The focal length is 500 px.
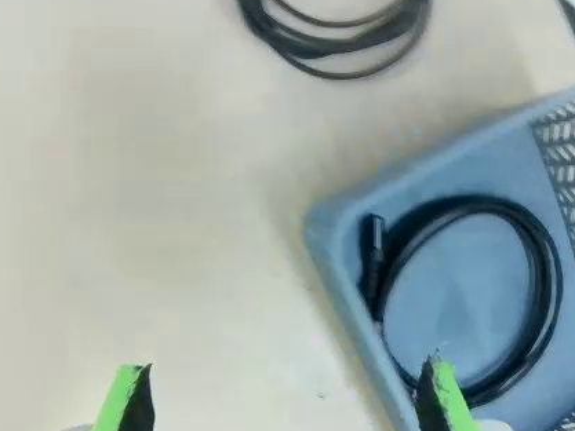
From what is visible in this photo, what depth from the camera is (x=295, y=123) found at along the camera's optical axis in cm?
33.1

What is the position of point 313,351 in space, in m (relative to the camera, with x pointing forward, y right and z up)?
(0.346, 0.019, -0.097)

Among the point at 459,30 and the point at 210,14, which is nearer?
the point at 210,14

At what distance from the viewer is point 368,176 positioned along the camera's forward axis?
1.122 ft

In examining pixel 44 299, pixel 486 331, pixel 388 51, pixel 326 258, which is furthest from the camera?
pixel 486 331

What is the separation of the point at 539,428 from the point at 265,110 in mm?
366

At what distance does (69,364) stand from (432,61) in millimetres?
339

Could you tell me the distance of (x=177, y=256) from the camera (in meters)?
0.325

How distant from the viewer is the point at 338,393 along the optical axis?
35.2 centimetres

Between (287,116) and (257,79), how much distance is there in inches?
1.27

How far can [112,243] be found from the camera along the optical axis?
31.7 centimetres

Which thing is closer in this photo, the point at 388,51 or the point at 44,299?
the point at 44,299

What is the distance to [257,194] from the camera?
331 mm

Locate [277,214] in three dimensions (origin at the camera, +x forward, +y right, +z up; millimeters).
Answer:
(334, -6, 1)

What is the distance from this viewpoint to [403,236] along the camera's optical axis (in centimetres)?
34.2

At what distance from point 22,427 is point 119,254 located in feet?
0.521

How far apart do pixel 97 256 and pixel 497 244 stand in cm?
29.1

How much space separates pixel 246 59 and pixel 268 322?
180 mm

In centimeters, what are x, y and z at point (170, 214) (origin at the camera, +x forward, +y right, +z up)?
(32.2, -7.7, 0.1)

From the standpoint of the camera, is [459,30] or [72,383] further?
[459,30]

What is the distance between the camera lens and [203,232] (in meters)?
0.326

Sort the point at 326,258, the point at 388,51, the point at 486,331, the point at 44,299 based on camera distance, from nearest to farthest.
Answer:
the point at 326,258
the point at 44,299
the point at 388,51
the point at 486,331

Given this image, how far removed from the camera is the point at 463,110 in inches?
13.81
